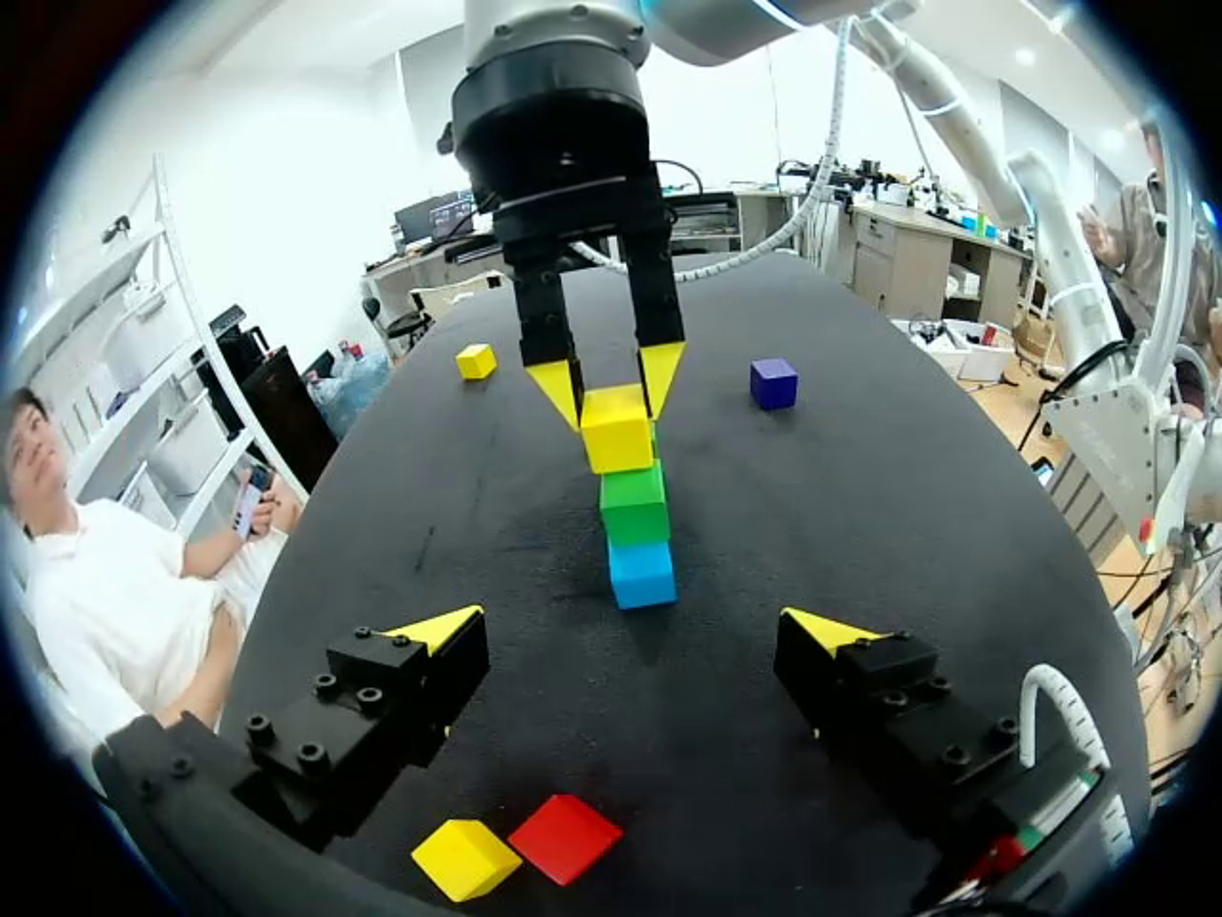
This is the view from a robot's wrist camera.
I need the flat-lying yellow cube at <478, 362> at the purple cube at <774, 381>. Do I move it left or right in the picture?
right
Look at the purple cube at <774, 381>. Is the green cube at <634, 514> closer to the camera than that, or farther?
closer
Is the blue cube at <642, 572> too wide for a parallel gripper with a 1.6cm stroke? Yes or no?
yes
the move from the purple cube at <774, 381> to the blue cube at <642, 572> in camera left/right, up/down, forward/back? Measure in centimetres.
left 10.7, then down 11.8, then back 10.7
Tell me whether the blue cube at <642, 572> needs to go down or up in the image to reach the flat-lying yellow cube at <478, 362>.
up
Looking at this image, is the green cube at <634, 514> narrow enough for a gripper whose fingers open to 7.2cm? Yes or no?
yes
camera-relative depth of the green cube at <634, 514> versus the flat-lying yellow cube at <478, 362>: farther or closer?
closer
